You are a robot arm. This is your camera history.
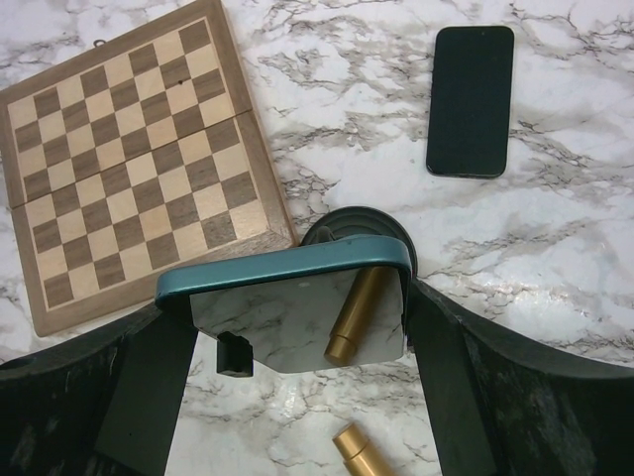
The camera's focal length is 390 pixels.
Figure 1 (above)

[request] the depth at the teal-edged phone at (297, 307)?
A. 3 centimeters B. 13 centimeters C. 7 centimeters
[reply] B
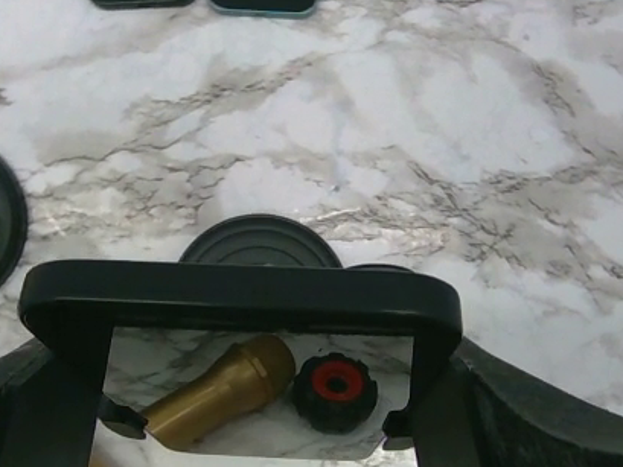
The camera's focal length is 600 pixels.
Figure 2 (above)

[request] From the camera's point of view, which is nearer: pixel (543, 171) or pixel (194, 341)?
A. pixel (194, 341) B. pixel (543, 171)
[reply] A
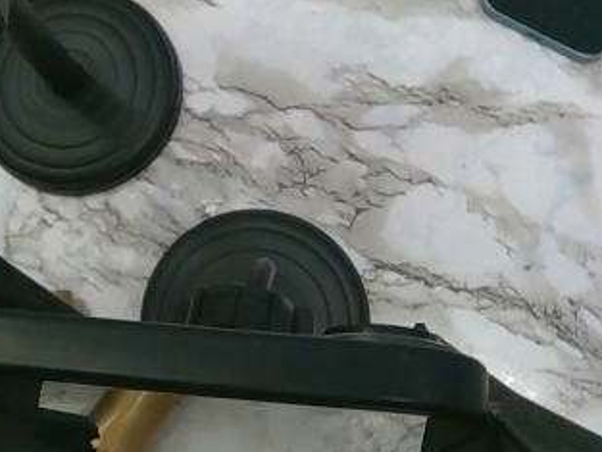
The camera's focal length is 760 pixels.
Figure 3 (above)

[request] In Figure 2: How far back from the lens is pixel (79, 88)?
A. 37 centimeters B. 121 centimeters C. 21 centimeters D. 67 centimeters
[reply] A
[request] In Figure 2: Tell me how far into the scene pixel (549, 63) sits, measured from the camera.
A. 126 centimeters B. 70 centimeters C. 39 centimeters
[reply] C
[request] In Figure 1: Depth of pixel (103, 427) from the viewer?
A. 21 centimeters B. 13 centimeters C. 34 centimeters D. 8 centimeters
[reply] D
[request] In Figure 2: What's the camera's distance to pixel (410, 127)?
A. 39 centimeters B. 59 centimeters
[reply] A
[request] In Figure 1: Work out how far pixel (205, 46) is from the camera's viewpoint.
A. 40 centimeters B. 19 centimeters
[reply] A
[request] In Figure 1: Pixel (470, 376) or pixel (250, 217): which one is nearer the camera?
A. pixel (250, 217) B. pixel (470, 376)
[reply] B
